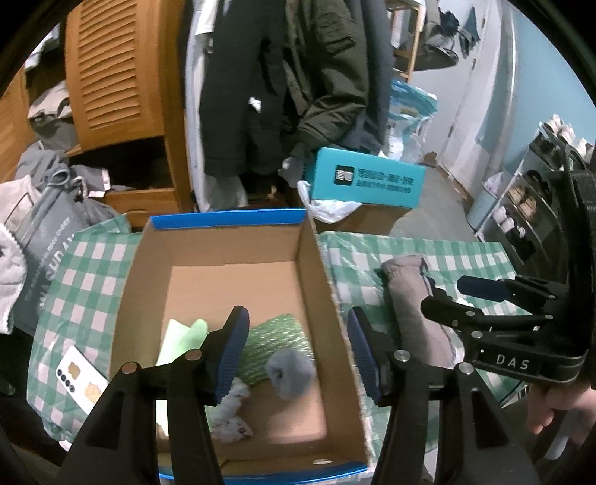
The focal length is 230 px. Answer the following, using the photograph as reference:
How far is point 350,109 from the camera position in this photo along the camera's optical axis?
450mm

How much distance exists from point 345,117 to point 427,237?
85.3 centimetres

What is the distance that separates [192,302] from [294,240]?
0.183 meters

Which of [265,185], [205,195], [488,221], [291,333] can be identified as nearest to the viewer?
[291,333]

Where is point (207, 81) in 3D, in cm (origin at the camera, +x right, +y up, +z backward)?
(-21.5, 41.1, -40.7)

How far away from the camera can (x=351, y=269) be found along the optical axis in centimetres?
37.7

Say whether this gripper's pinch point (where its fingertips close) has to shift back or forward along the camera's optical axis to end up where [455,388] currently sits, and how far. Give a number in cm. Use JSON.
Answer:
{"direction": "back", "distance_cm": 7.6}

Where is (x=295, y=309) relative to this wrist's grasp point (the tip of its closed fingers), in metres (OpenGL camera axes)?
(-0.002, -0.050, -0.198)

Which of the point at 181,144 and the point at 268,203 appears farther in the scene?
the point at 268,203

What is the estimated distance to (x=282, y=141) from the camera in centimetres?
57.9

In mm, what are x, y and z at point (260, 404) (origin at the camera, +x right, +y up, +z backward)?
(-45, -188, -234)

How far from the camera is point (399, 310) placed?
1.035 feet

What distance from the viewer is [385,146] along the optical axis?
0.570m

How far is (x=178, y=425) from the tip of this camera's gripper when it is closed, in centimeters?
9.4

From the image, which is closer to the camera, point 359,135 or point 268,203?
point 359,135

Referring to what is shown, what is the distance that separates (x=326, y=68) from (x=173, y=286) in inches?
23.01

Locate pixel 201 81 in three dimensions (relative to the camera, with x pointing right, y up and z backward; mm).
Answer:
(-246, 439, -432)

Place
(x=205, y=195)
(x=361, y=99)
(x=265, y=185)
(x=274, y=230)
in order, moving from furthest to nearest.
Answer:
(x=265, y=185) > (x=205, y=195) > (x=361, y=99) > (x=274, y=230)

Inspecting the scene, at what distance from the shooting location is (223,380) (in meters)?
0.071

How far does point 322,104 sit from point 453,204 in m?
1.365

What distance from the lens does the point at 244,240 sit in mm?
329

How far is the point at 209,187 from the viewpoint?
2.264 ft

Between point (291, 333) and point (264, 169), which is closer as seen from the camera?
point (291, 333)

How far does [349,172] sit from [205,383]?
568 mm

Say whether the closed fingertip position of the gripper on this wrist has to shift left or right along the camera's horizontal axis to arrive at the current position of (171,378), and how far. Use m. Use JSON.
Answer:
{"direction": "left", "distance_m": 0.042}

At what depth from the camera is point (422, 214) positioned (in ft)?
3.866

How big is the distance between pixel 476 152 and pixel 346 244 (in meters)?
1.737
